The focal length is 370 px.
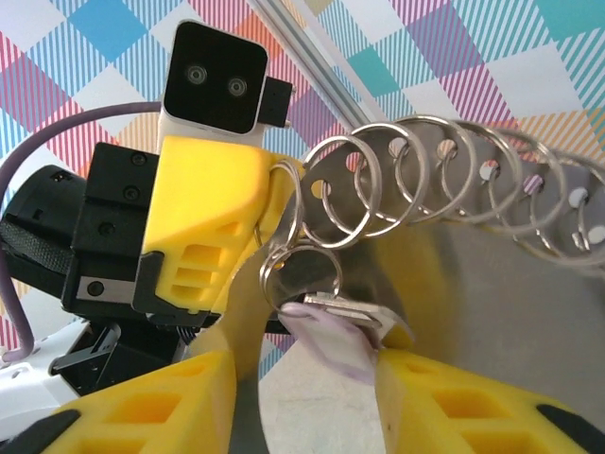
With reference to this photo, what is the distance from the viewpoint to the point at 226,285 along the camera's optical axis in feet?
0.344

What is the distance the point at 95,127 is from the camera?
0.636 m

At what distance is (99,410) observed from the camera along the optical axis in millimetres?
64

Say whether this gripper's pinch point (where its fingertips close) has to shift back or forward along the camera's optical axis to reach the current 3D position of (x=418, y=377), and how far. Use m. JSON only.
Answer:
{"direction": "back", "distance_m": 0.019}

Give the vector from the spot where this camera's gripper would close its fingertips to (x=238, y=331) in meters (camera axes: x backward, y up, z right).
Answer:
(0.003, 0.010, -0.016)

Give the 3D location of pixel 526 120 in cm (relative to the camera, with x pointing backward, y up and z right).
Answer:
(-48.2, 14.1, 29.9)

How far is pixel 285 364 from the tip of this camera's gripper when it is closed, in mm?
677

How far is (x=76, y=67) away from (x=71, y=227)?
1.815ft

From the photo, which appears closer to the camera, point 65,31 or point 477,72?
point 477,72

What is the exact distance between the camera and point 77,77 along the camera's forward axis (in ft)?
2.017

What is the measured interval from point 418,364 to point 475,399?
0.042 feet

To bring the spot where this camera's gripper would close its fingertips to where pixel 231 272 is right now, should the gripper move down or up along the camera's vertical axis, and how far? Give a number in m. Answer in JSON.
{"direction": "up", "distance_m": 0.023}

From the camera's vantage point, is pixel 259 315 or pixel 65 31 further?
pixel 65 31

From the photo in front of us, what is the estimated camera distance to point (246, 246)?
9.3cm

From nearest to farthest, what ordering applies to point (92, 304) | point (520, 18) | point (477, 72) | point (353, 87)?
point (92, 304)
point (520, 18)
point (477, 72)
point (353, 87)

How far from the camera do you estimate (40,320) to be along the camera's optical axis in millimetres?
616

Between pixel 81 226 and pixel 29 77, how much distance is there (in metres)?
0.621

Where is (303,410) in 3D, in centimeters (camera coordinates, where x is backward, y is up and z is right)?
(-60.6, -29.9, 1.0)

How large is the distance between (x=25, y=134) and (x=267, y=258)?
2.279ft

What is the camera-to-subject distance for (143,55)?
643 millimetres

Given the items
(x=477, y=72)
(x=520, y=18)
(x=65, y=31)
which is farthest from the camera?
(x=65, y=31)

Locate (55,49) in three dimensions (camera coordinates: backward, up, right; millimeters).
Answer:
(-599, 291, -395)

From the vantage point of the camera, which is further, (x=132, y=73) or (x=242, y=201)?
(x=132, y=73)

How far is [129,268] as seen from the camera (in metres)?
0.149

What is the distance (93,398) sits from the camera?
0.222 ft

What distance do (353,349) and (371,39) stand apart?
1.967ft

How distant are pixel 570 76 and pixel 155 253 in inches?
18.88
